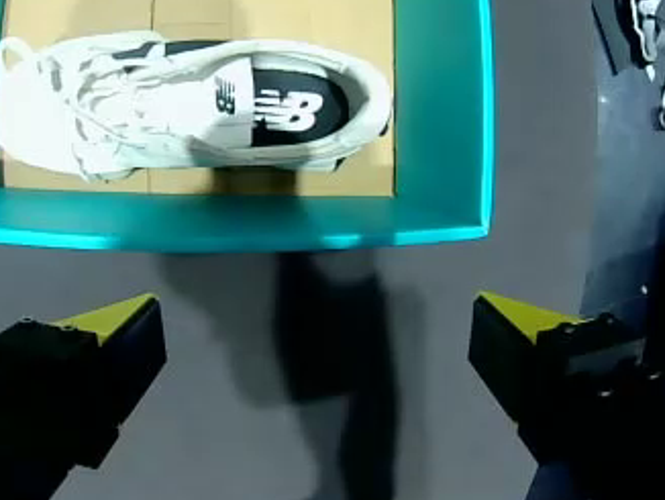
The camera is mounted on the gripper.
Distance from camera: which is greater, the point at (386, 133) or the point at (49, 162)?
The more distant is the point at (386, 133).
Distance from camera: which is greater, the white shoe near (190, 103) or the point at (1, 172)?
The more distant is the point at (1, 172).
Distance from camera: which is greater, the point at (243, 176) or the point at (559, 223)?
The more distant is the point at (559, 223).
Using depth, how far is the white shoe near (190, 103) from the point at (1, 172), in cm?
roughly 21.1 cm
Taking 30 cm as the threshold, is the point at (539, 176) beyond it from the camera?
Yep
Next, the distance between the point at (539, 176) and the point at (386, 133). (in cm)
Looks like 19.0 cm.
